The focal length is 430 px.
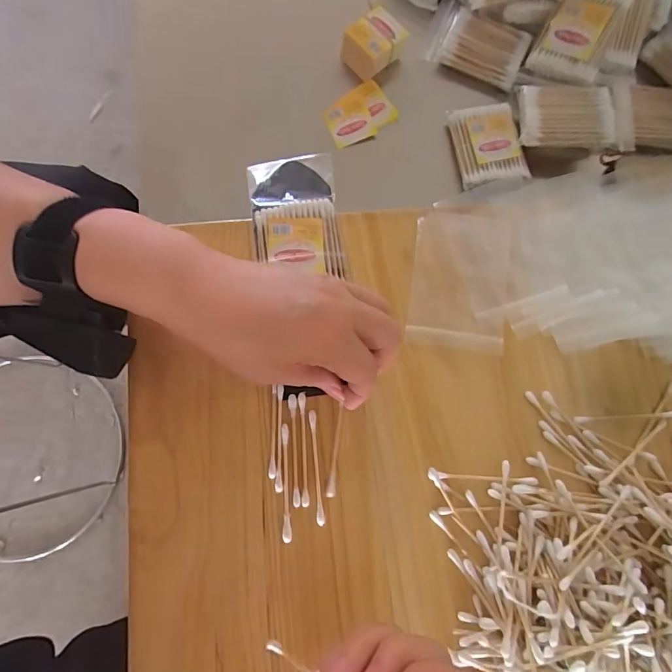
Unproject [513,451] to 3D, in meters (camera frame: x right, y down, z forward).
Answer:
(0.120, 0.078, 0.290)

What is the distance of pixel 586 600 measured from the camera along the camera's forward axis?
0.806 ft

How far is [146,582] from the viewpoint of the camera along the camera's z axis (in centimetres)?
26.7

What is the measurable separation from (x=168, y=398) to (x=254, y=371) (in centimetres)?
8.5

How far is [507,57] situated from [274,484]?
1.368 ft

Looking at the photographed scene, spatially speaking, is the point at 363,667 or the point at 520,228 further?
the point at 520,228

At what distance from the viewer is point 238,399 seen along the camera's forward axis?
11.45 inches

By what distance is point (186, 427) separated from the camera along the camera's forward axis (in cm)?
28.7

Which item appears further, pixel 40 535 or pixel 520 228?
pixel 40 535

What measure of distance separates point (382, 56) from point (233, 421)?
342 mm

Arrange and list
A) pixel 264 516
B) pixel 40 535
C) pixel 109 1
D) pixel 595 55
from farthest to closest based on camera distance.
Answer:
1. pixel 109 1
2. pixel 40 535
3. pixel 595 55
4. pixel 264 516

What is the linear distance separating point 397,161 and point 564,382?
249 mm

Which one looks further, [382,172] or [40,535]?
[40,535]

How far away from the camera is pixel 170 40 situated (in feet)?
4.573

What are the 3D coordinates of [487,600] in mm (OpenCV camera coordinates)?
(91, 160, 258)

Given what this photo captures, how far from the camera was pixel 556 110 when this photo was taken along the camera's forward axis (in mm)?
366

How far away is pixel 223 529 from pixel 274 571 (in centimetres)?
4.2

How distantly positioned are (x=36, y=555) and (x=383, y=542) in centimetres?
74.4

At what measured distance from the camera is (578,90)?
14.51 inches

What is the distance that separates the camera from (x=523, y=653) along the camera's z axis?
9.46 inches

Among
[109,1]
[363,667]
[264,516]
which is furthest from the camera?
[109,1]

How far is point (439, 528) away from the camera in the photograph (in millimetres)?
278

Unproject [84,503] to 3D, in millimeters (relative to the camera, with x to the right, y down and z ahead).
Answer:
(-440, 292, 747)
